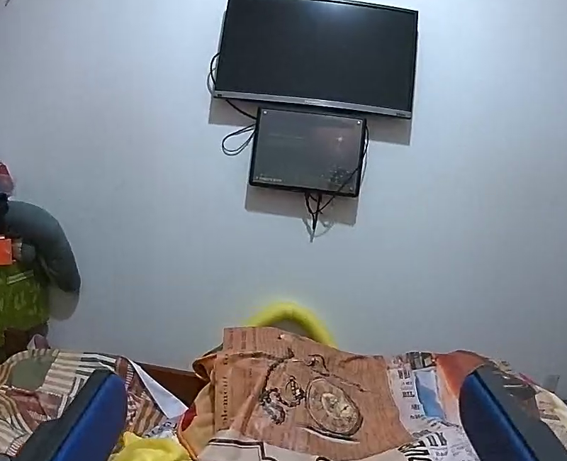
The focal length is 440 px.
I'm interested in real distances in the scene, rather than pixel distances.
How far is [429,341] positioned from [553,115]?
1.095 m

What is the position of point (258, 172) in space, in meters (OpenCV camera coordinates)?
(-0.091, -0.208, 1.561)

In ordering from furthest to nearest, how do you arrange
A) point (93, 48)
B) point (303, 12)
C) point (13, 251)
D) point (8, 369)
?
point (93, 48)
point (303, 12)
point (13, 251)
point (8, 369)

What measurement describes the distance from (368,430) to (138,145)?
1.362 metres

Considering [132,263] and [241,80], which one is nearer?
[241,80]

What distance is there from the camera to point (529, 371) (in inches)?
64.62

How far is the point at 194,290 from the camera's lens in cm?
168.8

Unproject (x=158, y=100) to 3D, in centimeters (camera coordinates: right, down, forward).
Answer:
(-49.7, -52.0, 163.3)

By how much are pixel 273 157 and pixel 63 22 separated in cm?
118.0

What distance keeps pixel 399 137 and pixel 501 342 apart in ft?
3.141

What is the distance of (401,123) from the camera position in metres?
1.587

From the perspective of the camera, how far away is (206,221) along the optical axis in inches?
65.45

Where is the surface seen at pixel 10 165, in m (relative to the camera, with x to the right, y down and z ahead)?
(-1.238, -0.310, 1.685)

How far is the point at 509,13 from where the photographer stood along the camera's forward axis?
4.978 feet

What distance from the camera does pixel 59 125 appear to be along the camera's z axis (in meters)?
1.662

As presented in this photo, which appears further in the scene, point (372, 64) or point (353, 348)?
point (353, 348)

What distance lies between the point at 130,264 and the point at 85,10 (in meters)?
1.153

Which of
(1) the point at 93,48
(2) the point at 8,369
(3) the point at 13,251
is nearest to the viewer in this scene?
(2) the point at 8,369

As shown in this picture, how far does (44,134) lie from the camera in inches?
65.67

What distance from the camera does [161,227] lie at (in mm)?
1673

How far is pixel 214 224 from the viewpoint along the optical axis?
166.2cm

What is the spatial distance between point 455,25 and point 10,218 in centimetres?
187.5

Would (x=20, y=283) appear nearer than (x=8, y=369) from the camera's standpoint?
No
